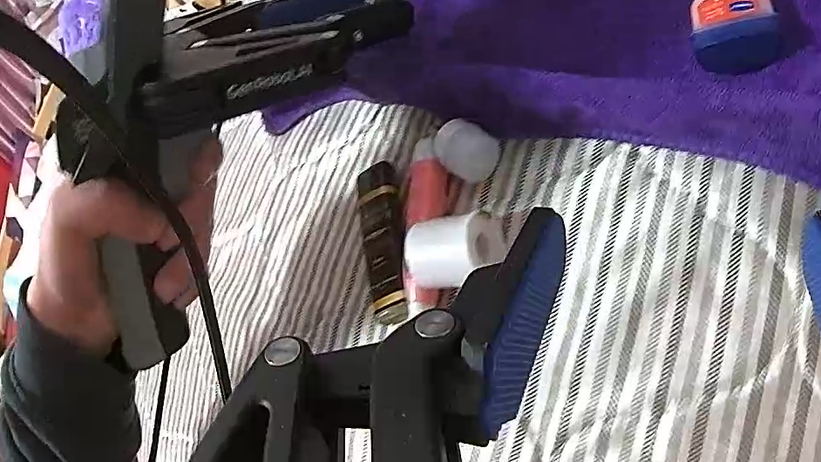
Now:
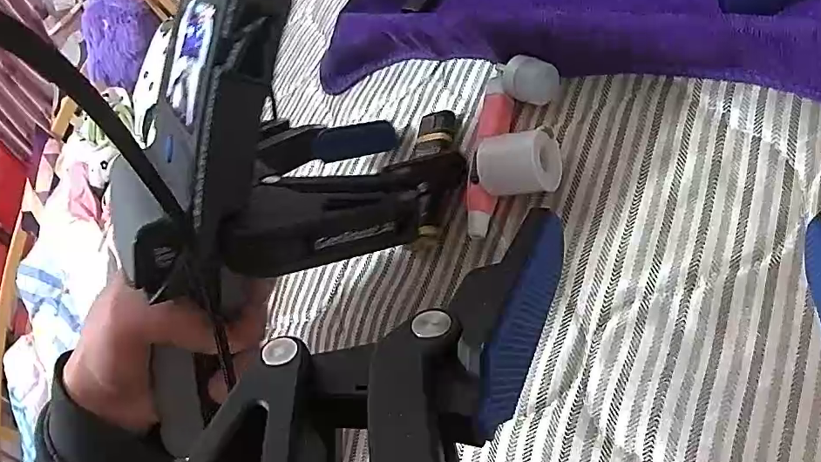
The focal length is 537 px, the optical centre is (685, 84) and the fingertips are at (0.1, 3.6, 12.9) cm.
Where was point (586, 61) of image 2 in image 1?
[537, 124]
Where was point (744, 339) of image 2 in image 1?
out of view
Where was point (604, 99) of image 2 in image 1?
[558, 169]
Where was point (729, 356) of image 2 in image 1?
out of view
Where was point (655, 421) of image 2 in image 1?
out of view
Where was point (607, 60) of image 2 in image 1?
[562, 124]
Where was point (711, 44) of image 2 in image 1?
[687, 114]
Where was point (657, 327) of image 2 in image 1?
[621, 454]
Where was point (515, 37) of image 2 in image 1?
[458, 90]
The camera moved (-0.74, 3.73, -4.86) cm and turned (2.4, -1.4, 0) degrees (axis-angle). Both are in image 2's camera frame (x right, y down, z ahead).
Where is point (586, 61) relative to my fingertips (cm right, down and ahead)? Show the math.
Match in image 1: (537, 124)
Lens distortion: small
Without the rotation = (537, 124) rotated by (-2.4, 1.4, 0) degrees = (550, 146)
Parallax in y = 146 − 61 = 85 px
Pixels from centre = 146 − 84 = 62 px
Depth = (focal length × move down − pixels from centre × move ahead) ÷ parallax = (537 × 3.73 − 62 × (-4.86)) ÷ 85 = (2003.01 − (-301.32)) ÷ 85 = 2304.33 ÷ 85 = 27.1 cm
Right of the camera = (x − centre x) × depth ÷ focal length = (586 − 685) × 27.1 ÷ 537 = -5.0 cm
Down from the camera = (y − centre y) × depth ÷ focal length = (61 − 84) × 27.1 ÷ 537 = -1.2 cm
Offset = (right, down, depth) − fingertips = (-5.0, -1.2, 27.1) − (0.1, 3.6, 12.9) = (-5.1, -4.8, 14.2) cm
Between the fingers? no
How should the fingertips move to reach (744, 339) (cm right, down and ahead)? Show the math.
Match in image 1: out of view, so can't triangulate
Depth ≈ 18.2 cm
Right of the camera ≈ 2.2 cm
Down from the camera ≈ 9.5 cm
Offset = (right, down, depth) − fingertips = (2.2, 9.5, 18.2) − (0.1, 3.6, 12.9) = (2.1, 5.9, 5.3) cm
Between the fingers? no
